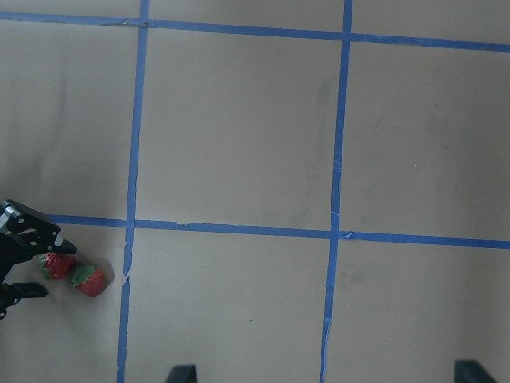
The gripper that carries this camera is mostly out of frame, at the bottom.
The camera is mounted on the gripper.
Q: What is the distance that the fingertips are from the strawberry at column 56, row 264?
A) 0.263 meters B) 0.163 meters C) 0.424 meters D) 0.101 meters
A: C) 0.424 meters
